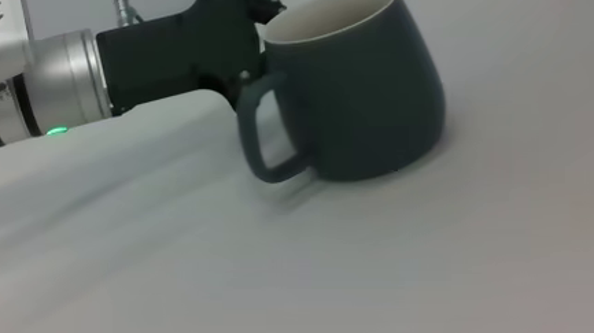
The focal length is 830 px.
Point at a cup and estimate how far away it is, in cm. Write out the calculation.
Location: (353, 78)
Edges: (239, 122), (430, 58)
Size in pixels = √((430 - 239)² + (122 - 58)²) = 201 px
Actual size ≈ 10.9 cm
Distance = focal length × actual size / size in pixels = 830 × 10.9 / 201 = 45.0 cm
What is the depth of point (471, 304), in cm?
33.6
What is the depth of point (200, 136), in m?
0.589
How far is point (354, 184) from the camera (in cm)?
45.4
